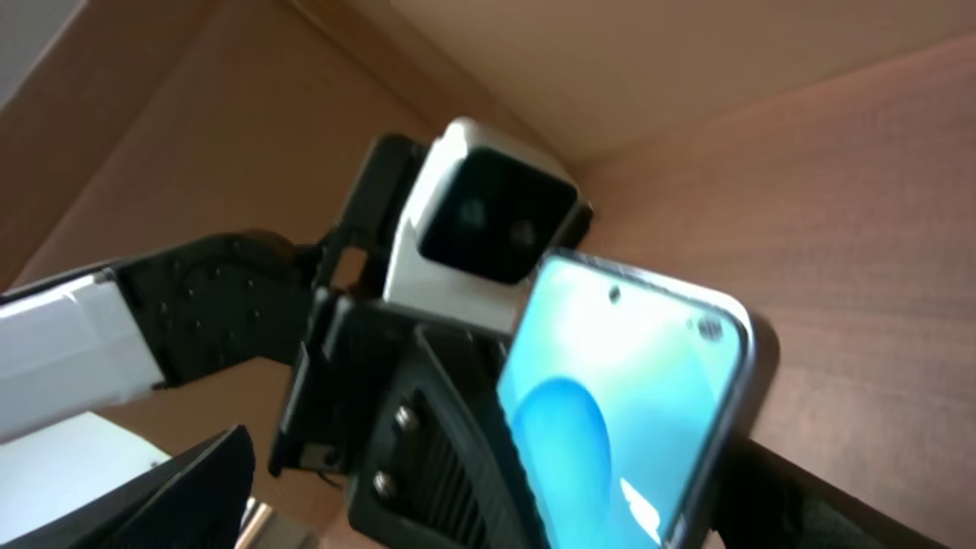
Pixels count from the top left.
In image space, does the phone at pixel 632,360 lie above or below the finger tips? above
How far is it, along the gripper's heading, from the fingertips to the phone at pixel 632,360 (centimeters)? 0.8 centimeters
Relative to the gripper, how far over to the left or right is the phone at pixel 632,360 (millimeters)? right by 29 millimeters
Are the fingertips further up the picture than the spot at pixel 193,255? no
